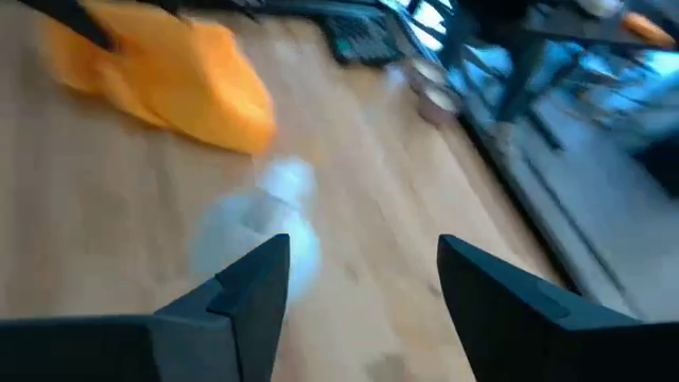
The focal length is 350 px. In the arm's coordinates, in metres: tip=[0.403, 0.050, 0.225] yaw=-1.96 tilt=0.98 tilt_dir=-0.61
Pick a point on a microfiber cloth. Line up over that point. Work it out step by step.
Microfiber cloth: at (175, 75)
Spot straight below the gripper: (262, 356)
Offset right in the image ≈ -0.131 m
Offset up in the image ≈ 0.250 m
Image right, in the arm's axes = (cos(yaw), sin(yaw)) = (cos(-1.96), sin(-1.96)) = (-0.379, -0.925)
Image up, in the arm's axes = (-sin(yaw), cos(yaw)) = (0.925, -0.379)
Move = offset right × image right + offset up × image up = -0.131 × (-0.379, -0.925) + 0.250 × (0.925, -0.379) = (0.281, 0.026) m
Goal = tip + move = (0.403, 0.050) + (0.281, 0.026) = (0.684, 0.076) m
Distance to move = √(0.281² + 0.026²) = 0.282 m
Lined up already (within 0.02 m)? 0.282 ≥ 0.02, so no
